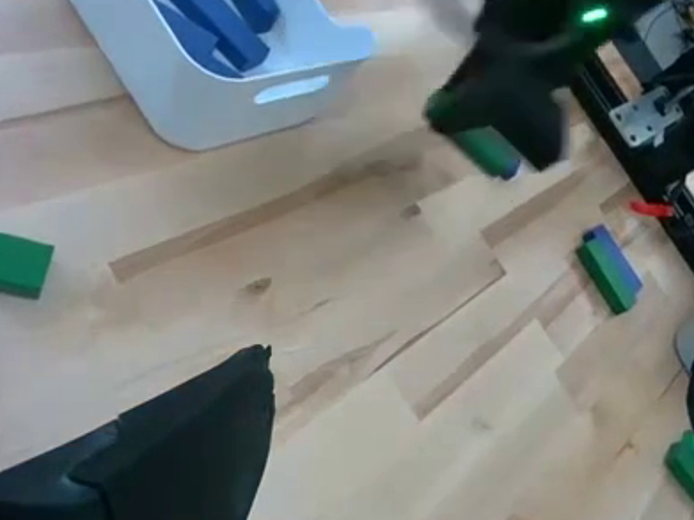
> How far does the surface at <636, 222> lie from the point of view of this shot?
~23.6 inches.
> Checking: how far is the surface at <48, 409> from my camera right now?
~11.2 inches.
> which is nearer, the surface at <304, 222> or the surface at <405, 517>
The surface at <405, 517>.
> Can you measure the surface at <206, 174> to the surface at <609, 258>?
~14.6 inches.
> From where this photo was taken, how far away is the surface at <609, 258>?
~20.5 inches.
